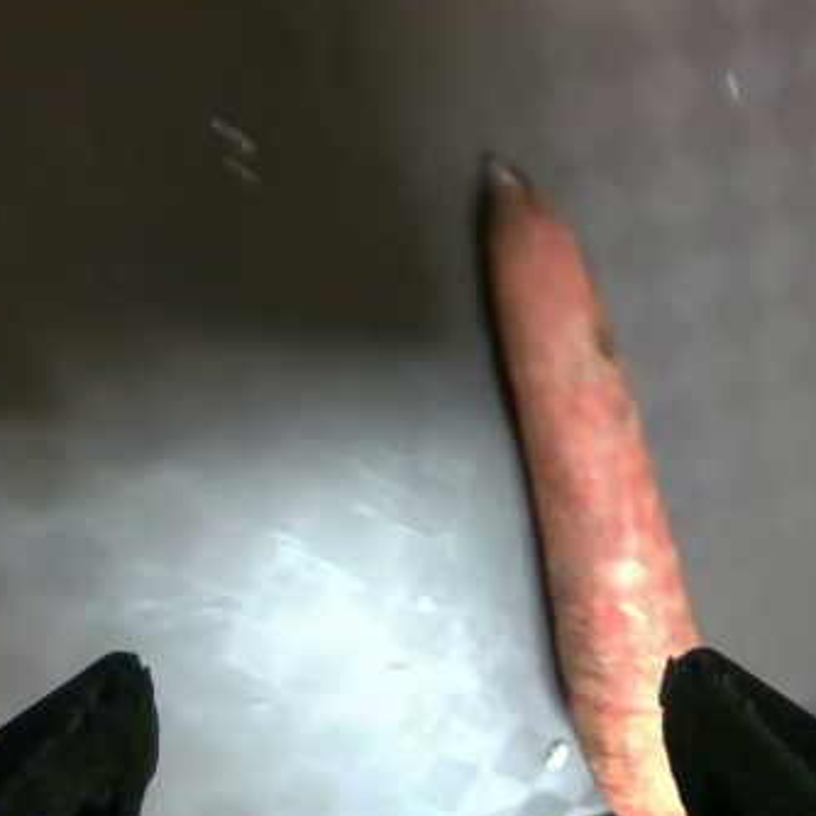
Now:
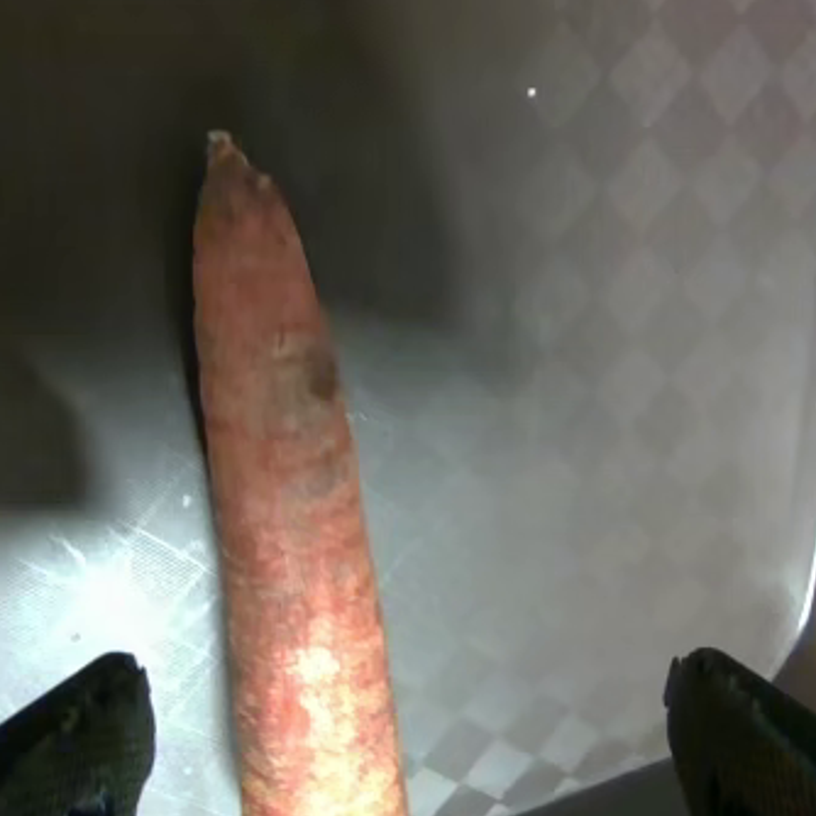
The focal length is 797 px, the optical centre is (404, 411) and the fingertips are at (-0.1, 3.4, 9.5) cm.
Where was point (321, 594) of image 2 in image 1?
[628, 514]
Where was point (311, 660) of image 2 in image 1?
[626, 570]
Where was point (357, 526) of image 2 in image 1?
[645, 459]
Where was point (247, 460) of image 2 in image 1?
[560, 411]
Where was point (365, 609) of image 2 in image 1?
[661, 526]
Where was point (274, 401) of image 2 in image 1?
[573, 363]
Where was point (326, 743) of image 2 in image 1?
[645, 641]
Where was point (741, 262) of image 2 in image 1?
out of view
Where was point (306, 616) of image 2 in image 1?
[618, 534]
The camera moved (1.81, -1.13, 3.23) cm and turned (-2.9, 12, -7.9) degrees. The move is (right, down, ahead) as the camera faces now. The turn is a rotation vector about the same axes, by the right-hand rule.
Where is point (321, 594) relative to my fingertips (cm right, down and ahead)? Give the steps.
Match in image 1: (628, 514)
Lens distortion: small
Without the rotation = (628, 514) rotated by (2.9, -12, 7.9) degrees = (442, 488)
Disparity in x = 442 − 321 = 121 px
Pixels from centre = 442 − 404 = 38 px
Depth = (focal length × move right − pixels from centre × move ahead) ÷ disparity = (797 × 1.81 − 38 × 3.23) ÷ 121 = (1442.57 − 122.74) ÷ 121 = 1319.83 ÷ 121 = 10.9 cm
Right of the camera = (x − centre x) × depth ÷ focal length = (321 − 404) × 10.9 ÷ 797 = -1.1 cm
Down from the camera = (y − centre y) × depth ÷ focal length = (594 − 411) × 10.9 ÷ 797 = 2.5 cm
From the fingertips = (right, down, depth) − fingertips = (-1.1, 2.5, 10.9) − (-0.1, 3.4, 9.5) = (-1.0, -0.9, 1.4) cm
Would the fingertips close on that exact spot? no
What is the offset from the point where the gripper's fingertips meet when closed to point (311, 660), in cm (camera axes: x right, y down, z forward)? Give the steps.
Match in image 1: (626, 570)
Lens distortion: small
Without the rotation = (626, 570) rotated by (2.9, -12, 7.9) degrees = (433, 541)
Disparity in x = 433 − 311 = 122 px
Pixels from centre = 433 − 404 = 29 px
Depth = (focal length × move right − pixels from centre × move ahead) ÷ disparity = (797 × 1.81 − 29 × 3.23) ÷ 122 = (1442.57 − 93.67) ÷ 122 = 1348.9 ÷ 122 = 11.1 cm
Right of the camera = (x − centre x) × depth ÷ focal length = (311 − 404) × 11.1 ÷ 797 = -1.3 cm
Down from the camera = (y − centre y) × depth ÷ focal length = (660 − 411) × 11.1 ÷ 797 = 3.5 cm
From the fingertips = (right, down, depth) − fingertips = (-1.3, 3.5, 11.1) − (-0.1, 3.4, 9.5) = (-1.2, 0.1, 1.6) cm
Would the fingertips close on that exact spot? maybe
